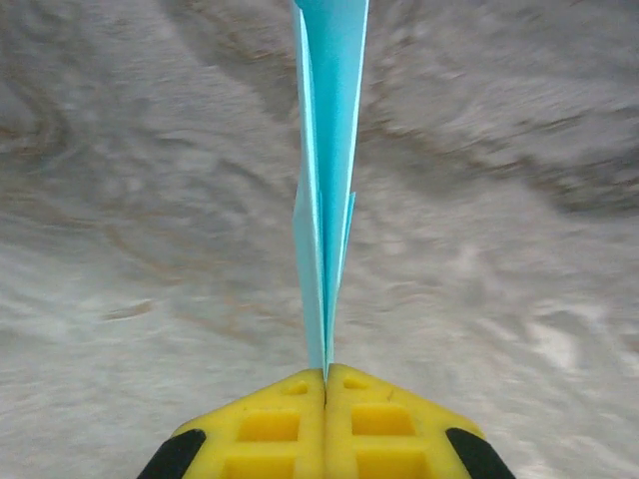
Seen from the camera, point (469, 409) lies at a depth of 21 cm.
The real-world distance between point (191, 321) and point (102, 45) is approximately 18 cm.
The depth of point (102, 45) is 24 cm.
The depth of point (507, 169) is 25 cm.
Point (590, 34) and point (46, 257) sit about 39 cm from each other.
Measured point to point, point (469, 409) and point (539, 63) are 24 cm apart.
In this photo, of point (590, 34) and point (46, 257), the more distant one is point (590, 34).
